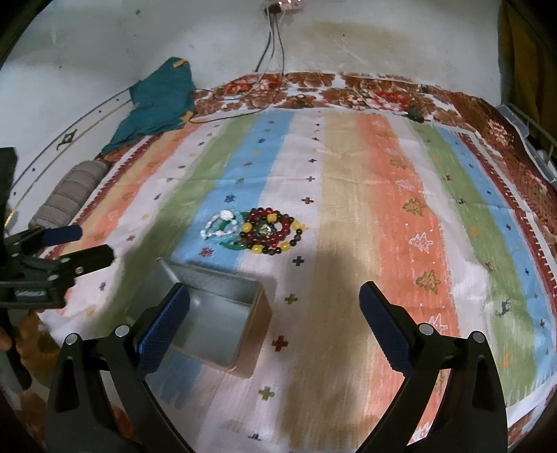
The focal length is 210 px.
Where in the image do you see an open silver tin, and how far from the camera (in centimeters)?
(218,324), 23.3 centimeters

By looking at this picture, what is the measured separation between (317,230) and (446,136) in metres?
0.605

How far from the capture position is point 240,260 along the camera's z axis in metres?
0.298

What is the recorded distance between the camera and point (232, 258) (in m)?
0.303

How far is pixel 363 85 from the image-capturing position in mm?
684

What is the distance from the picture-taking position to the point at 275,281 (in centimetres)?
27.0

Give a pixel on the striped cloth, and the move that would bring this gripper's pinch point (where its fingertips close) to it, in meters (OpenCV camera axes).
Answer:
(383,194), offset (0.184, -0.094, 0.213)

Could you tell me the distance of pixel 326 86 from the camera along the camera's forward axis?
73.7 cm

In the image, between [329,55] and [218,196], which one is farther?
[329,55]

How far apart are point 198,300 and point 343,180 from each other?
314 mm

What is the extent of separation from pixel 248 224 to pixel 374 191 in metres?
0.225

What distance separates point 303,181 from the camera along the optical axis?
389mm

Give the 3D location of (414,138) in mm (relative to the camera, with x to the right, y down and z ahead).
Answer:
(384, -249, 474)

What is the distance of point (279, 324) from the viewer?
22.7cm

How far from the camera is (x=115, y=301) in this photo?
0.841ft

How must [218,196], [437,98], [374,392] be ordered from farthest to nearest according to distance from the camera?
[437,98], [218,196], [374,392]

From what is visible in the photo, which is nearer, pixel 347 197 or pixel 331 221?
pixel 331 221

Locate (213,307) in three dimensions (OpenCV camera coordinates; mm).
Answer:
(-81, 101, 249)

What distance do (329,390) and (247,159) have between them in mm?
459
